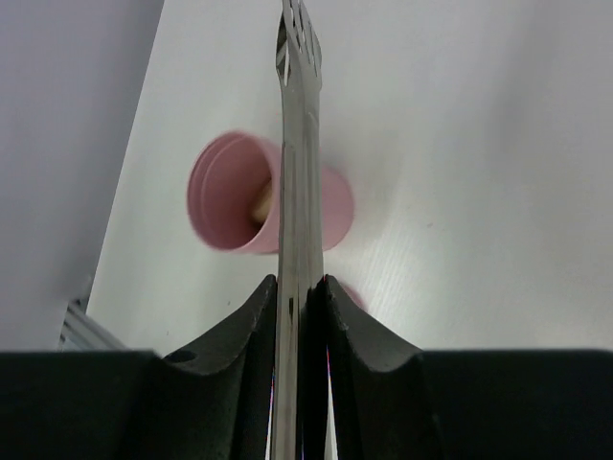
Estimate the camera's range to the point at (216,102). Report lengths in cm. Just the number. 54.9
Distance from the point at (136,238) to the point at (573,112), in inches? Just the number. 24.1
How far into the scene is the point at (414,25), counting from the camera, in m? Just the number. 0.406
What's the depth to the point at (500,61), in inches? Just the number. 14.2
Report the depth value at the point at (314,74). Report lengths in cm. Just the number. 18.2
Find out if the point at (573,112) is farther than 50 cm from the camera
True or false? false
